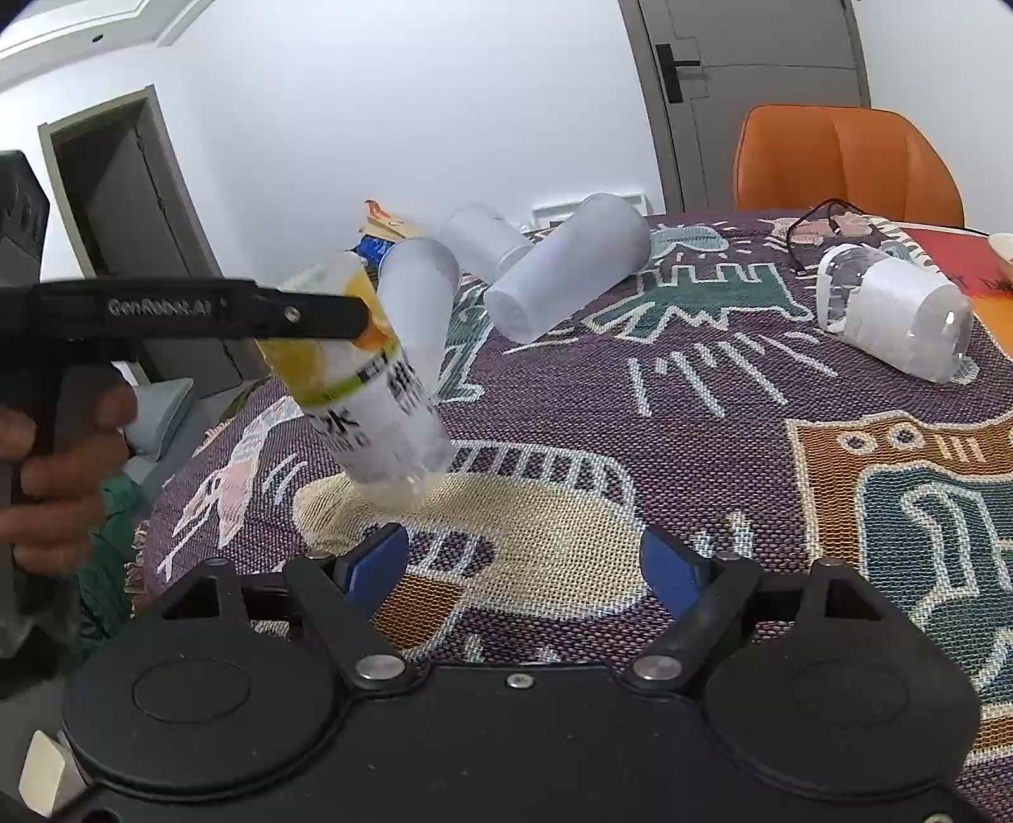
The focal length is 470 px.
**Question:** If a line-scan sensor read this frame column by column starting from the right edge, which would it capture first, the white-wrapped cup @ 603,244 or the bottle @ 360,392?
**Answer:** the white-wrapped cup

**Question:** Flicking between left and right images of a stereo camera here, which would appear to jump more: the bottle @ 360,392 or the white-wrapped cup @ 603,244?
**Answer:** the bottle

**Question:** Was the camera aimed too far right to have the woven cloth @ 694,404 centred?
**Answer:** no

